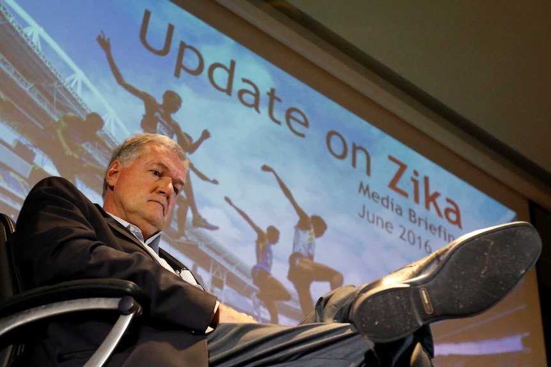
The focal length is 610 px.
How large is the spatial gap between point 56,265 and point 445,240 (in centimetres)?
342

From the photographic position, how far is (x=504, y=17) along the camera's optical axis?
4.17 m

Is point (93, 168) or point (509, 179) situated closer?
point (93, 168)

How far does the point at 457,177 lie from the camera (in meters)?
4.72

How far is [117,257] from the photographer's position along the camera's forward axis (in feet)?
4.09

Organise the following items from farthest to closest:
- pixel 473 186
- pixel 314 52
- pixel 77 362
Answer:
pixel 473 186 > pixel 314 52 > pixel 77 362

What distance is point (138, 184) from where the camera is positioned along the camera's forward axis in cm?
195

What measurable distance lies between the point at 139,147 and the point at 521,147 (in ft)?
13.3

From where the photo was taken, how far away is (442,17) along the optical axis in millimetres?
4129

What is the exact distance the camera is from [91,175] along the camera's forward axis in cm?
242

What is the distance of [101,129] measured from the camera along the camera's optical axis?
2.53 metres

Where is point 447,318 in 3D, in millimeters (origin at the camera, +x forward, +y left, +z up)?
(1129, -321, -251)

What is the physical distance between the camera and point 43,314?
1057 millimetres

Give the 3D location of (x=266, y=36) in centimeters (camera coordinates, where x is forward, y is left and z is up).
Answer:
(386, 5, 94)

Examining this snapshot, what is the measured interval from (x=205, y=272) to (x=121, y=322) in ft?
5.34

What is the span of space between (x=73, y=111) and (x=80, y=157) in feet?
0.67

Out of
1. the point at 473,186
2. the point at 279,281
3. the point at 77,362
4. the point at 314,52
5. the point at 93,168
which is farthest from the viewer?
the point at 473,186

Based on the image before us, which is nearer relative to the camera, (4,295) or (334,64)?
(4,295)

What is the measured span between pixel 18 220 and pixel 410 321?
2.96 ft

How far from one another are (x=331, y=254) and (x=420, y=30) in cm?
180

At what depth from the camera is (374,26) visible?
13.5 feet

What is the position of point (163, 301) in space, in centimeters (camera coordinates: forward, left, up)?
(121, 22, -24)

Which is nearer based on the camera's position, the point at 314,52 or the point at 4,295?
the point at 4,295
